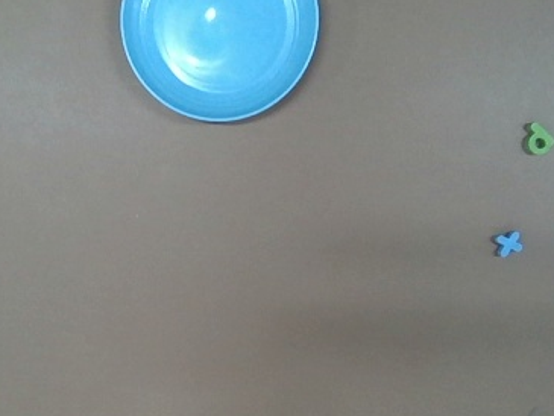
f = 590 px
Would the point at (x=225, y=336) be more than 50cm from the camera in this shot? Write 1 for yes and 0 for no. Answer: 1
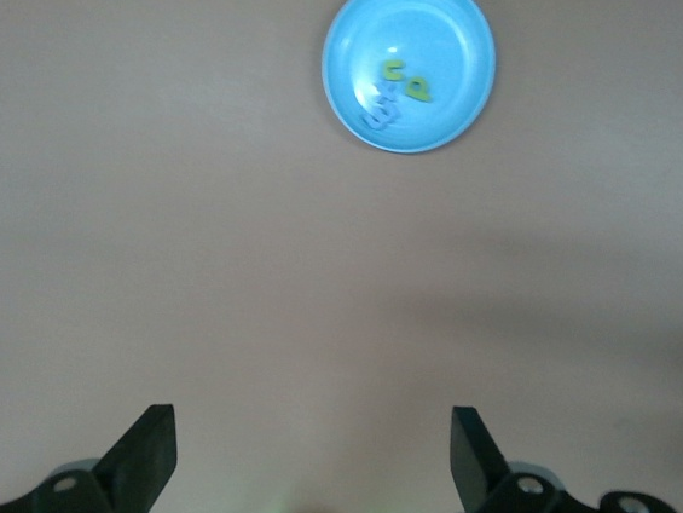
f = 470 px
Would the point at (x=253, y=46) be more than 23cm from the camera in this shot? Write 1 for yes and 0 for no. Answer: 1
